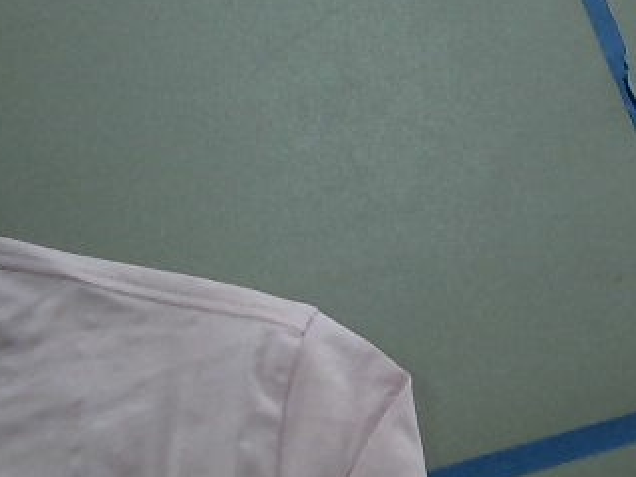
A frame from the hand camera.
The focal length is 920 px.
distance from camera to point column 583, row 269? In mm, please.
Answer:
334 mm
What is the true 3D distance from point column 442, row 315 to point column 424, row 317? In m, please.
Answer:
0.007 m
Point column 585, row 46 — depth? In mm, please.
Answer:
370 mm
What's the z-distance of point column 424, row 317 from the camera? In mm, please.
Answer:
327 mm
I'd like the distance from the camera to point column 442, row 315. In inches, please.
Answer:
12.9 in
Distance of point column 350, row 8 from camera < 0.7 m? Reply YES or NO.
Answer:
YES
